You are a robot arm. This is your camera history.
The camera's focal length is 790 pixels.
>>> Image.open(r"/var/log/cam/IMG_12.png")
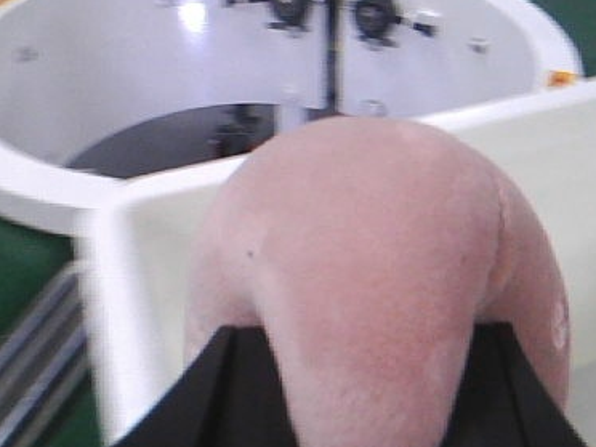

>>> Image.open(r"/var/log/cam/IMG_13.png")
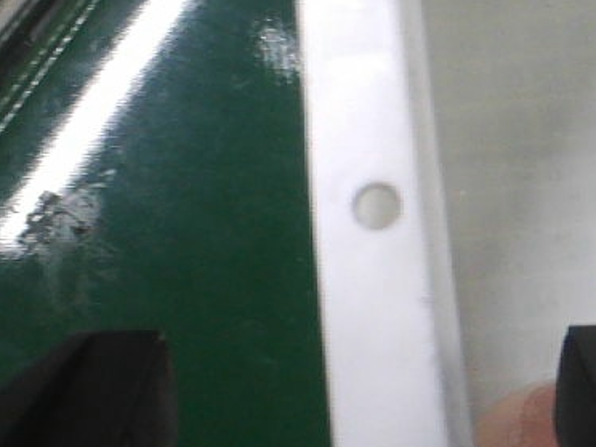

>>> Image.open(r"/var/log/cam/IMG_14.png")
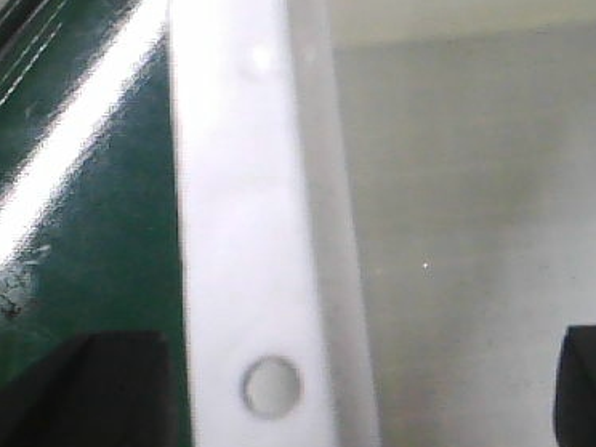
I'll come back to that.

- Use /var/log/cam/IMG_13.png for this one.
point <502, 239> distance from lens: 31.1 cm
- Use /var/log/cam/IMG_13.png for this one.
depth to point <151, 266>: 32.9 cm
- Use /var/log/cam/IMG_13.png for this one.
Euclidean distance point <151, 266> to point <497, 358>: 14.3 cm
